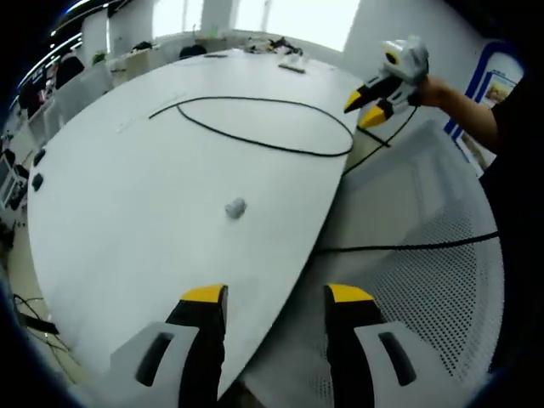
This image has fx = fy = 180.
[request] Tell me the distance from the viewpoint to the surface at (x=166, y=93). Tell me briefly.
[reply] The depth of the surface at (x=166, y=93) is 47.8 cm.
[request] Between the surface at (x=401, y=194) and the surface at (x=218, y=225), what's the distance? Answer in a sentence.
[reply] The vector from the surface at (x=401, y=194) to the surface at (x=218, y=225) has a length of 28.1 cm.
[request] Need to know if the surface at (x=200, y=152) is further from the camera than the surface at (x=371, y=253). True or false?
[reply] True.
[request] the depth at the surface at (x=401, y=194)? Answer in a sentence.
[reply] The range from the camera to the surface at (x=401, y=194) is 22.1 cm.
[request] depth of the surface at (x=348, y=209)
Tell me briefly.
[reply] The depth of the surface at (x=348, y=209) is 31.2 cm.
